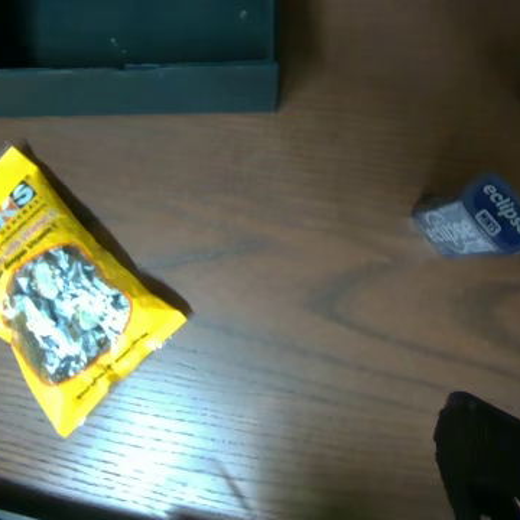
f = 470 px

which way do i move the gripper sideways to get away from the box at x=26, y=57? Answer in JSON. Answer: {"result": "right"}
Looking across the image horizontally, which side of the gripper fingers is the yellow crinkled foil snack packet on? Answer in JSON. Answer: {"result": "left"}
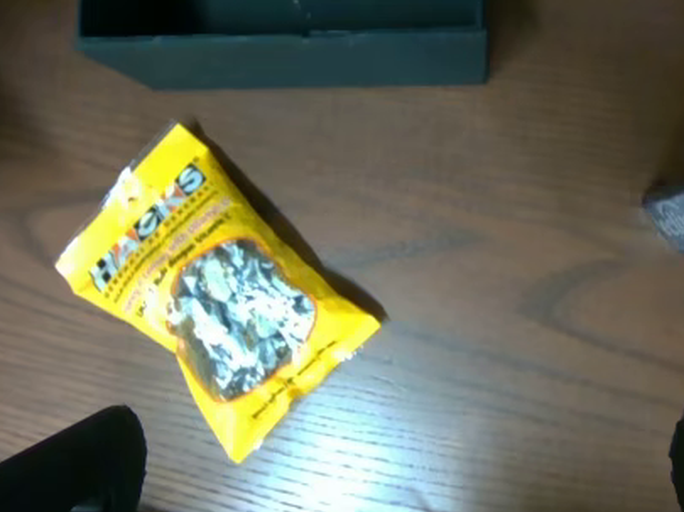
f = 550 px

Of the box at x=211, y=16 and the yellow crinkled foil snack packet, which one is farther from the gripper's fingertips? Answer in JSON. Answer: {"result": "box"}
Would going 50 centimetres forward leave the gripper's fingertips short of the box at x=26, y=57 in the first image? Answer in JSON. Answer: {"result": false}
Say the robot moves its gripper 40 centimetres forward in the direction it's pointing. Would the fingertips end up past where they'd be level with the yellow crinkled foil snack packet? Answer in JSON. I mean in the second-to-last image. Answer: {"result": true}
